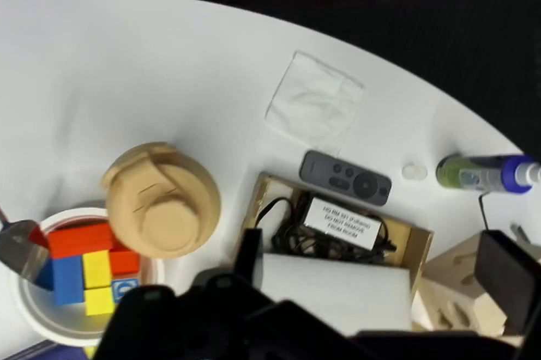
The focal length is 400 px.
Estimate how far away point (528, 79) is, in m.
1.50
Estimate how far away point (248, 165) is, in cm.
53.2
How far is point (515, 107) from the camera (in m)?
1.50
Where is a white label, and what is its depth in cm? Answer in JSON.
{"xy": [342, 223], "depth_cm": 51.9}
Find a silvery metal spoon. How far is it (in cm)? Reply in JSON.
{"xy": [14, 240], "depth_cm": 42.1}
